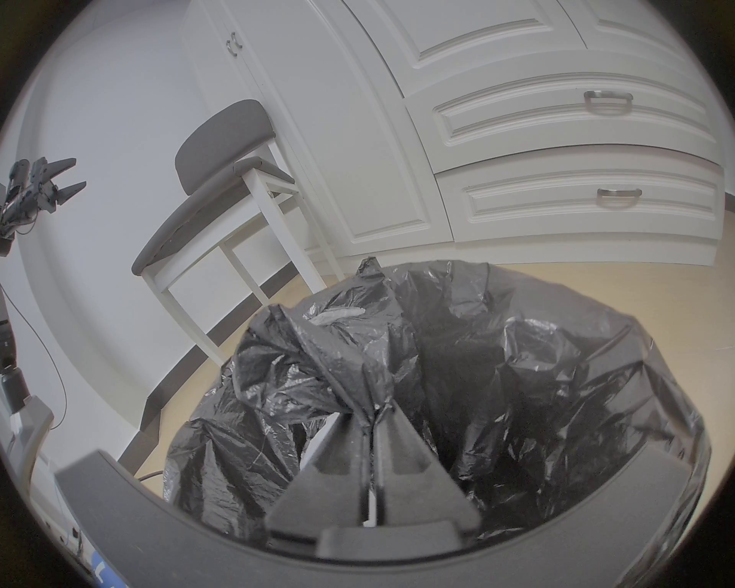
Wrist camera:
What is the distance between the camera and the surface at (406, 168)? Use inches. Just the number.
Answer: 16.9
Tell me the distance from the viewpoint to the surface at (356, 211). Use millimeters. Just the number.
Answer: 599
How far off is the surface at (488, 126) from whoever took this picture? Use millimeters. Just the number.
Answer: 270
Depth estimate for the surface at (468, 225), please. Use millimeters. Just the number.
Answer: 440
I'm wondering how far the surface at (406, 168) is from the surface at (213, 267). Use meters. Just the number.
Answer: 1.012
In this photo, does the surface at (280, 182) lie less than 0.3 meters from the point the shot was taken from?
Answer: nope
